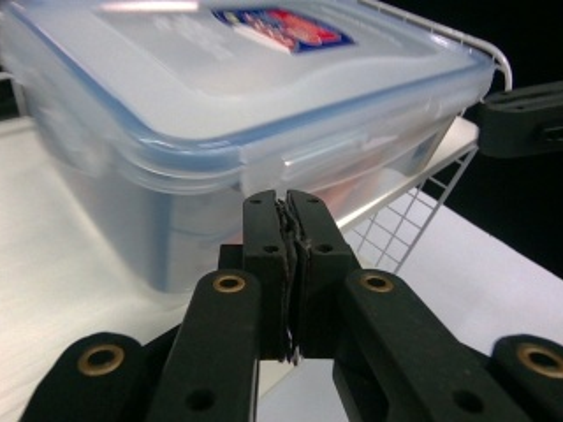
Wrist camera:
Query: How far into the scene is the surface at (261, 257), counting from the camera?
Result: 0.077m.
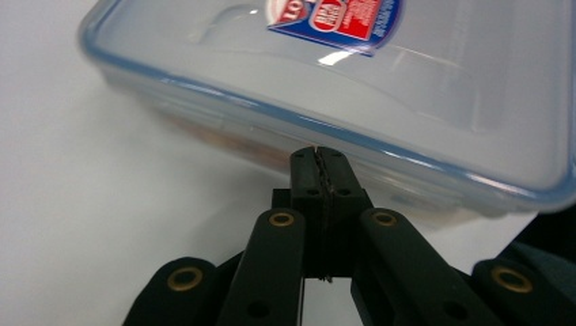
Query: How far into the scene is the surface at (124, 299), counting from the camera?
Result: 0.144m.
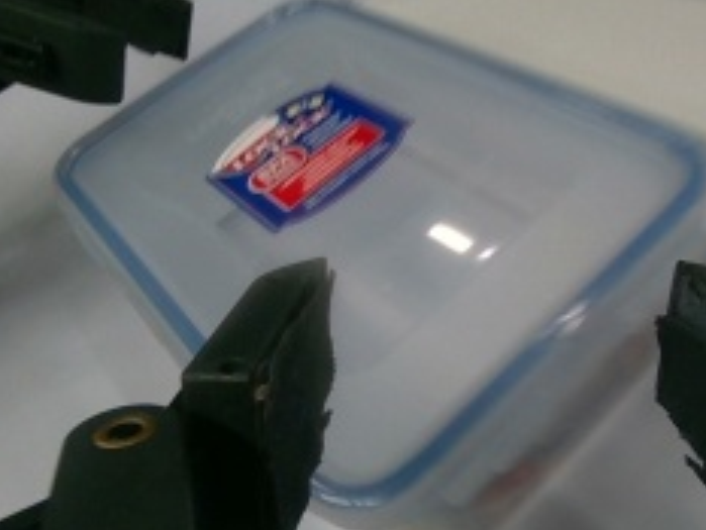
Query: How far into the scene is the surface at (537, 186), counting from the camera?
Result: 0.156m.
